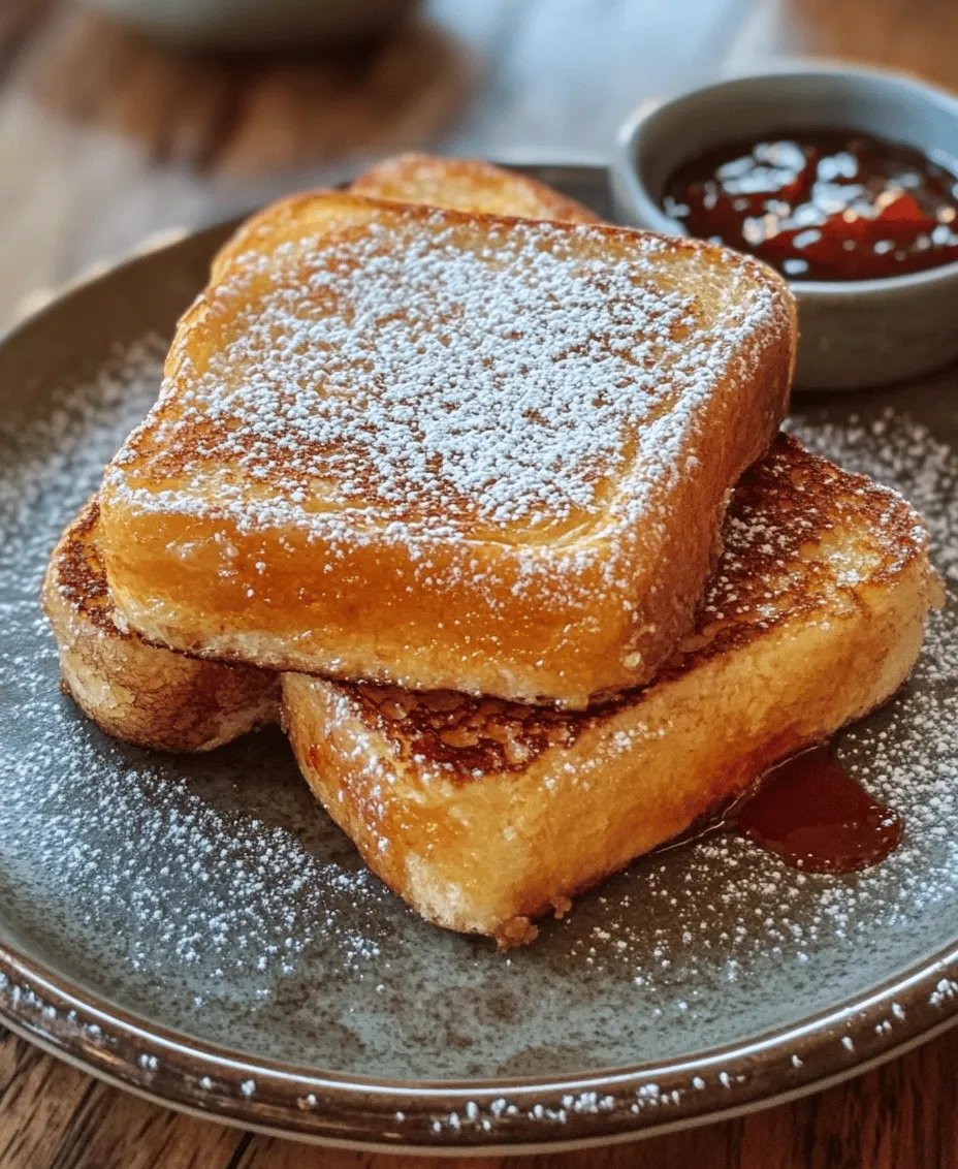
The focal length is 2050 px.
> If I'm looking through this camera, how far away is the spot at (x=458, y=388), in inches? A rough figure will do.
Roughly 12in
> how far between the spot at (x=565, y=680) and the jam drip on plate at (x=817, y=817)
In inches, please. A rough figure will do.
Roughly 2in
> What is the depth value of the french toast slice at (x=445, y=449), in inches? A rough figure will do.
Roughly 12in
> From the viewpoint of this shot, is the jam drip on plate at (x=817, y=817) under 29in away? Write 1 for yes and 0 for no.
1
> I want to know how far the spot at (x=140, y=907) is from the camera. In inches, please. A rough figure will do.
Roughly 12in
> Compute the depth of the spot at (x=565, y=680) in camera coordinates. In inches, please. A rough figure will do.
Roughly 11in
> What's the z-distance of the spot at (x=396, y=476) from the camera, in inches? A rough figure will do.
Roughly 12in
